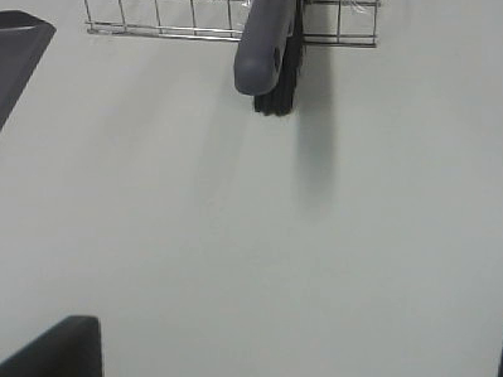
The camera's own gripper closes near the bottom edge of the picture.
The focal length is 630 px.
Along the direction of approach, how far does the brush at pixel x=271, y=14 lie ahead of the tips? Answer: approximately 367 millimeters
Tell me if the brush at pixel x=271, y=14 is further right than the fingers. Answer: no
